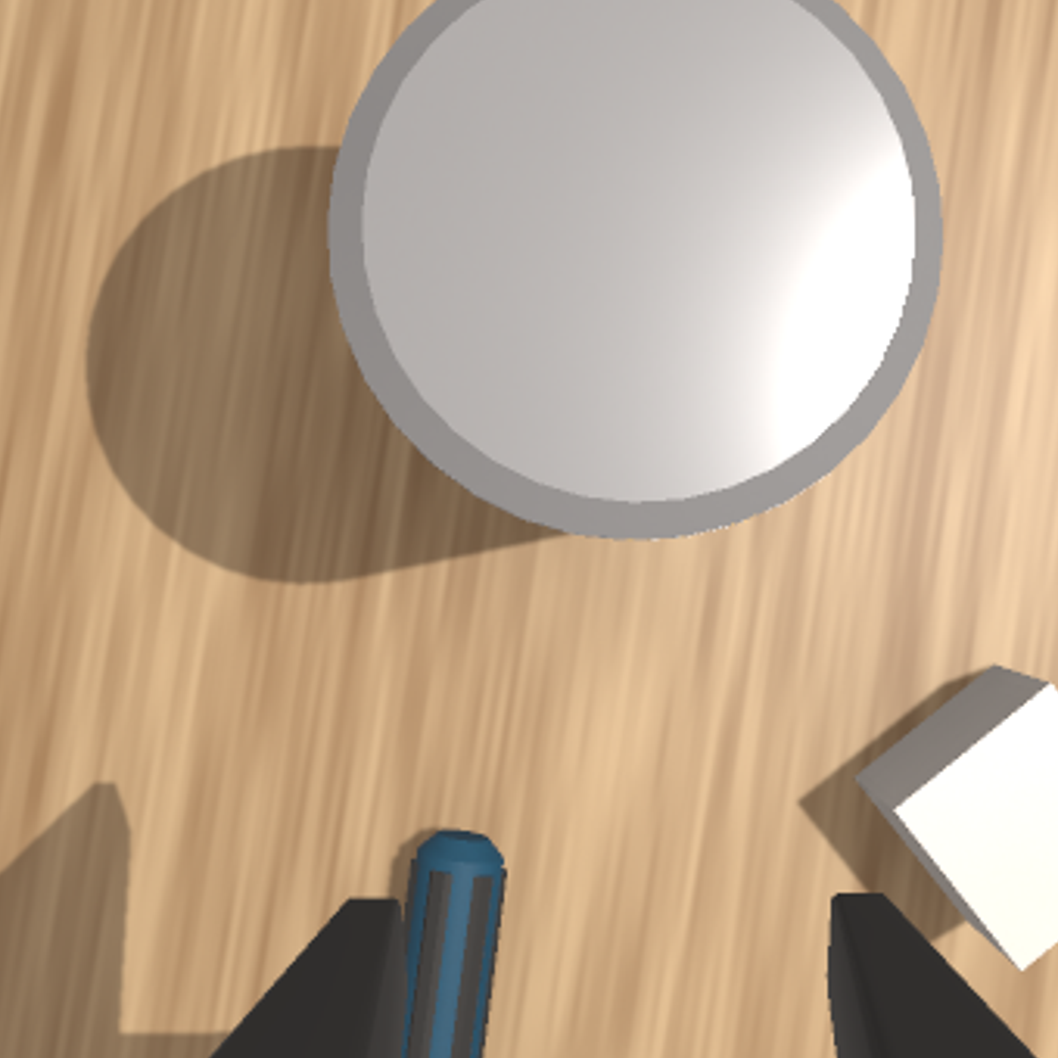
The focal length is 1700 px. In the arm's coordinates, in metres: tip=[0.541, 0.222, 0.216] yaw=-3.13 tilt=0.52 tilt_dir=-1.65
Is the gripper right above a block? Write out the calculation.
Block: at (1015, 810)
Spot straight below the gripper: (551, 655)
Offset right in the picture: about 0.072 m
Offset up in the picture: about -0.023 m
Picture right, in the arm's axes = (cos(yaw), sin(yaw)) = (cos(-3.13), sin(-3.13)) = (-1.000, -0.012)
Picture up, in the arm's axes = (-sin(yaw), cos(yaw)) = (0.012, -1.000)
Move = offset right * picture right + offset up * picture up = 0.072 * (-1.000, -0.012) + (-0.023) * (0.012, -1.000) = (-0.072, 0.022) m
New position = tip + move = (0.541, 0.222) + (-0.072, 0.022) = (0.469, 0.244) m
Distance to move = sqrt((-0.072)^2 + 0.022^2) = 0.075 m
Lined up (within 0.02 m)? 0.075 >= 0.02, so no
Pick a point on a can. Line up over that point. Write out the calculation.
Can: at (636, 234)
Spot straight below the gripper: (551, 655)
Offset right in the picture: about 0.008 m
Offset up in the picture: about 0.055 m
Picture right, in the arm's axes = (cos(yaw), sin(yaw)) = (cos(-3.13), sin(-3.13)) = (-1.000, -0.012)
Picture up, in the arm's axes = (-sin(yaw), cos(yaw)) = (0.012, -1.000)
Move = offset right * picture right + offset up * picture up = 0.008 * (-1.000, -0.012) + 0.055 * (0.012, -1.000) = (-0.007, -0.055) m
New position = tip + move = (0.541, 0.222) + (-0.007, -0.055) = (0.534, 0.167) m
Distance to move = sqrt((-0.007)^2 + (-0.055)^2) = 0.055 m
Lined up before the move (within 0.02 m)? 0.055 >= 0.02, so no
